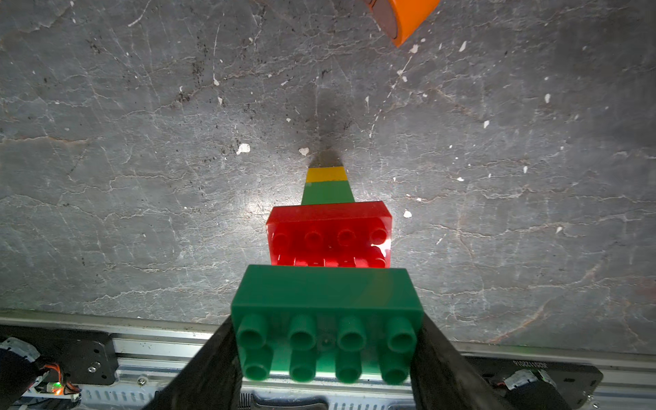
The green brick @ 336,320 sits 0.075 m from the camera.
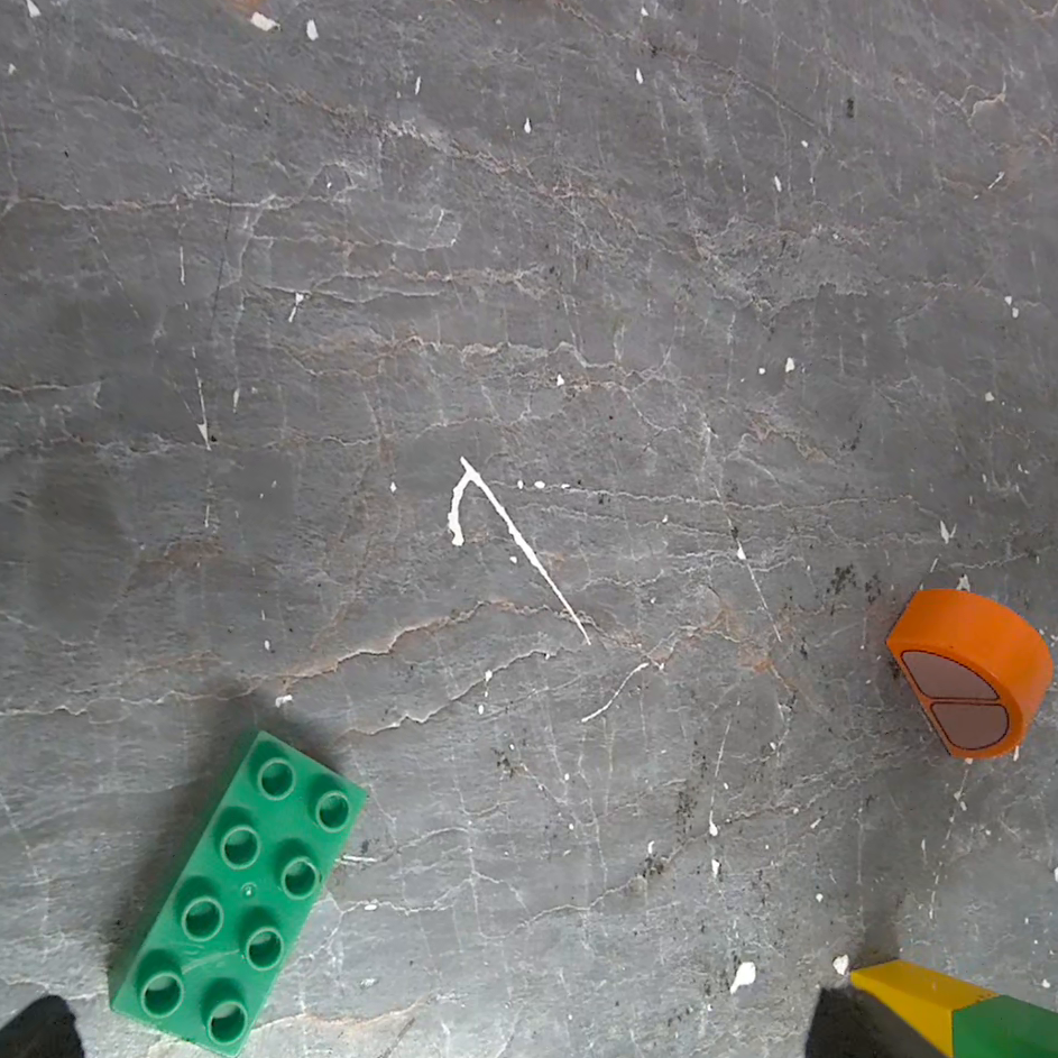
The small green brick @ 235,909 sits 0.173 m from the camera.
